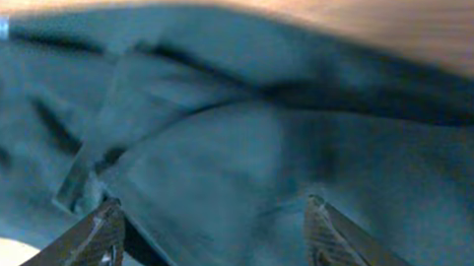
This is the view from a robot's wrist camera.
**What is the lateral distance, with direction, from the gripper tips to the black fabric at (149, 101) (millimeters)? A rough figure will do. Write numbers in words.**
left by forty-three millimetres

**Determine the axial distance between the fingertips and the black fabric at (149, 101). Report lengths in millimeters. A rough figure will do. Write numbers in words.**
one hundred twenty-seven millimetres

